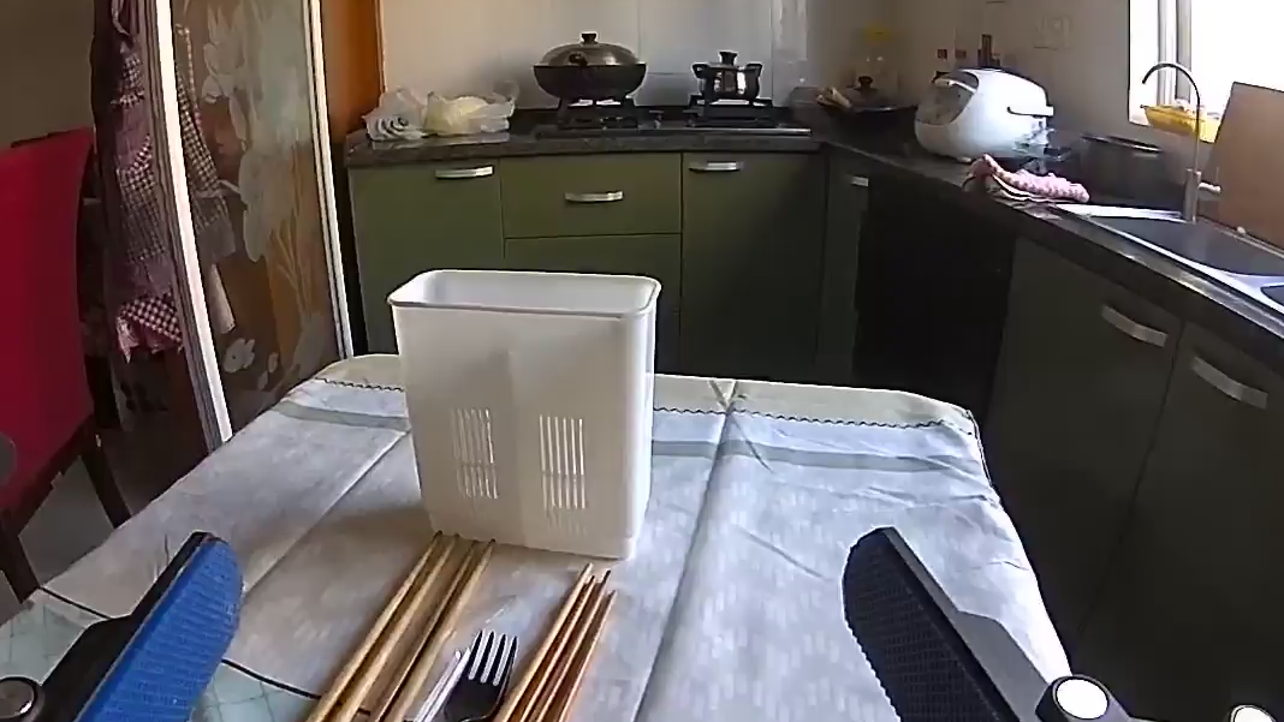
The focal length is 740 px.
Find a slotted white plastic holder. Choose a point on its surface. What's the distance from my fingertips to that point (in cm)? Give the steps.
Where the fingertips would meet: pixel (538, 544), depth ≈ 12.9 cm
Slotted white plastic holder: pixel (528, 374), depth ≈ 39.0 cm
Forward = object depth − fingertip depth = 39.0 − 12.9 = 26.1 cm
Right of the fingertips ≈ -0.3 cm
Down from the fingertips ≈ -1.9 cm
Distance = √(forward² + right² + down²) = √(26.1² + (-0.3)² + (-1.9)²) = 26.2 cm
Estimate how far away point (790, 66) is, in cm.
223.5
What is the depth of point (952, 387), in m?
1.229
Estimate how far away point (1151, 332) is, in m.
0.672
